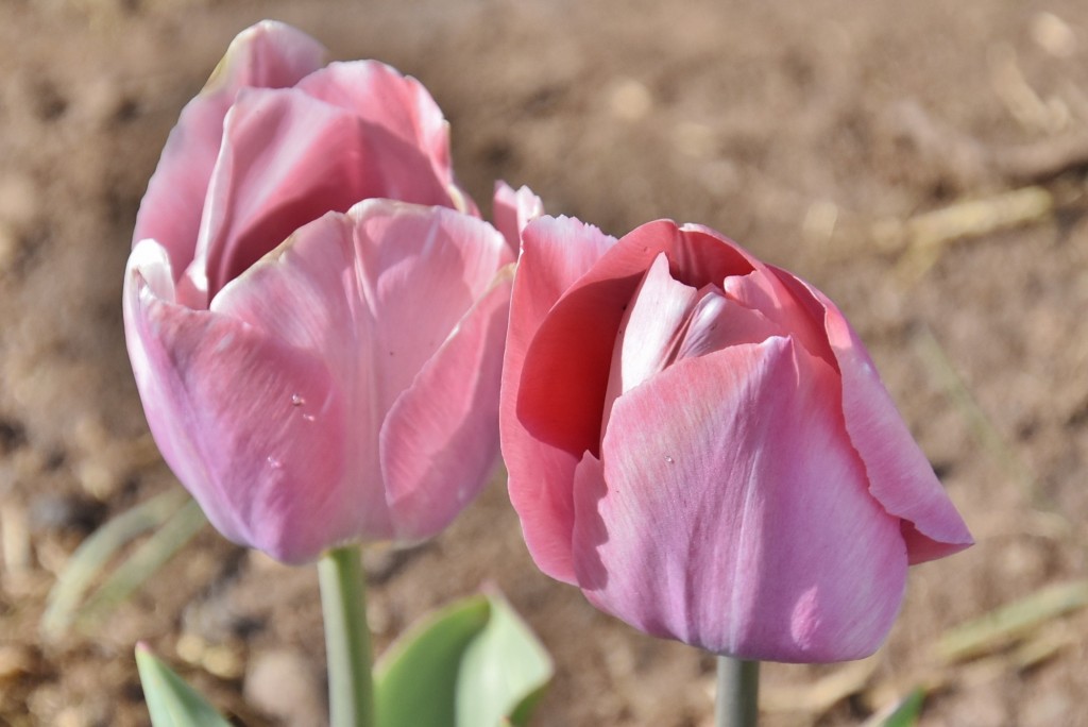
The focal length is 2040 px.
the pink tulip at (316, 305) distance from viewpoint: 251 millimeters
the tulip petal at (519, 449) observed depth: 235 millimeters
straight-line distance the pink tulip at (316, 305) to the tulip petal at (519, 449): 34 millimeters
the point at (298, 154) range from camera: 264 millimeters
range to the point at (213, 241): 261 millimeters
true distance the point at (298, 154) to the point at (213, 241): 16 millimeters
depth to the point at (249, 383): 250 millimeters
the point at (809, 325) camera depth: 232 millimeters
